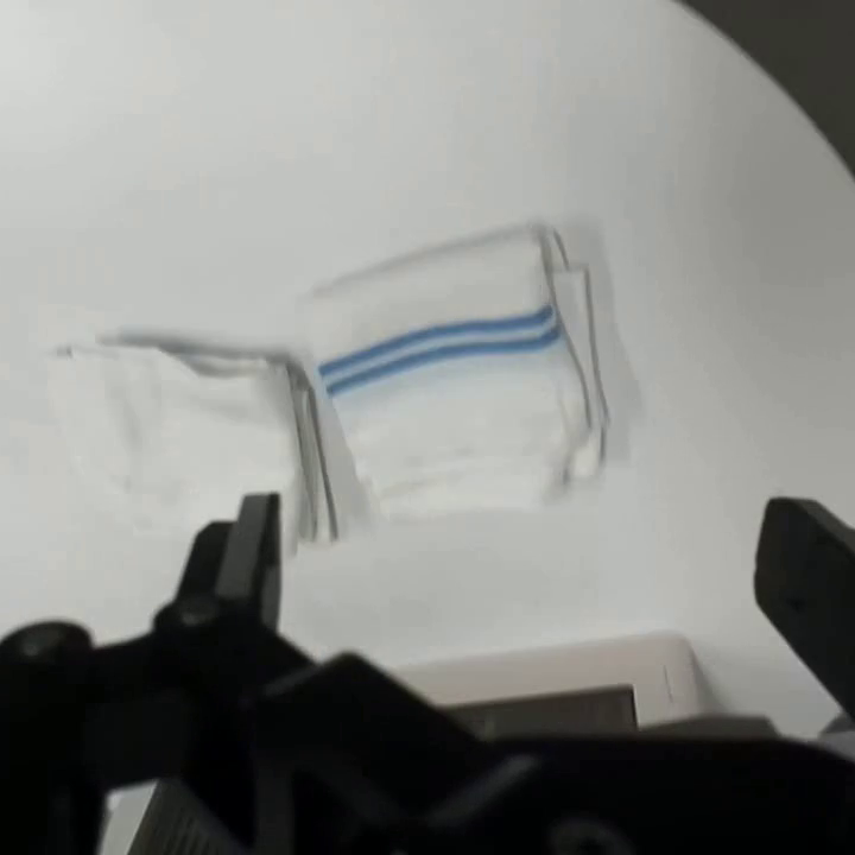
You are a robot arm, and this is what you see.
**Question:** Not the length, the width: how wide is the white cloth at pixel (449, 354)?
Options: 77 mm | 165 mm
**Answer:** 165 mm

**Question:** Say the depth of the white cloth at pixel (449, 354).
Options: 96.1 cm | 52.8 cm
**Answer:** 52.8 cm

